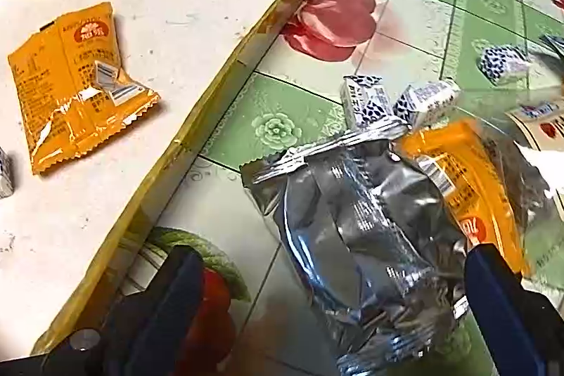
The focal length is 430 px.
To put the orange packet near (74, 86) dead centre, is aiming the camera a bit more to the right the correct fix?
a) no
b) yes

a)

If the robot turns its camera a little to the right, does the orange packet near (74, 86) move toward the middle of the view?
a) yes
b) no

b)

